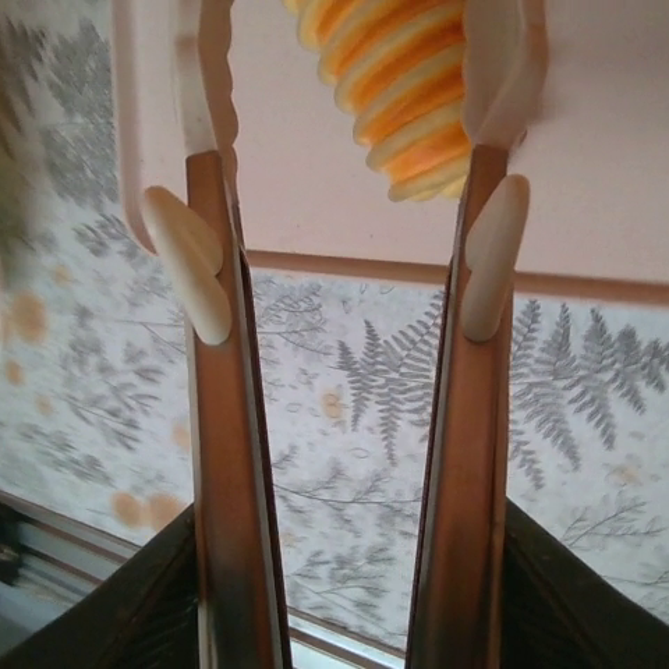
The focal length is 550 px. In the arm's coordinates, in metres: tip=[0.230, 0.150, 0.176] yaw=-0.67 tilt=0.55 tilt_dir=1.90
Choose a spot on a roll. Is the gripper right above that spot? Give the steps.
Roll: pixel (397, 70)
Spot straight below the gripper: (347, 521)
Gap right in the image ≈ -0.036 m (measured in the arm's xy plane; from this camera angle, the point appears right of the landing spot)
Gap up in the image ≈ 0.109 m
Image right, in the arm's axes = (cos(yaw), sin(yaw)) = (cos(-0.67), sin(-0.67)) = (0.784, -0.621)
Image up, in the arm's axes = (-sin(yaw), cos(yaw)) = (0.621, 0.784)
Move = gap right · image right + gap up · image up = -0.036 · (0.784, -0.621) + 0.109 · (0.621, 0.784) = (0.039, 0.108) m
Target = tip + move = (0.230, 0.150) + (0.039, 0.108) = (0.269, 0.258) m
Length of the move = √(0.039² + 0.108²) = 0.115 m
Lined up (within 0.02 m)? 0.115 ≥ 0.02, so no
